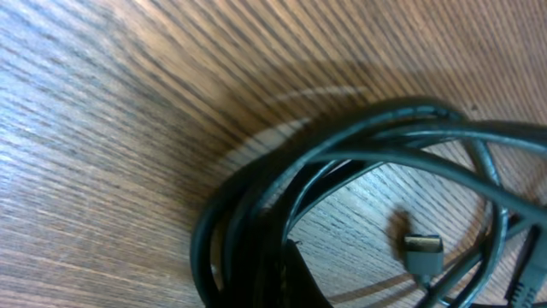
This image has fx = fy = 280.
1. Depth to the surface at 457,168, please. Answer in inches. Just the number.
3.7
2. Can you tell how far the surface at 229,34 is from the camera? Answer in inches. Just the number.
2.6
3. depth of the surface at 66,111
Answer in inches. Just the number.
2.4
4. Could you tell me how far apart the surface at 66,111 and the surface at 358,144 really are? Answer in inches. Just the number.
3.0
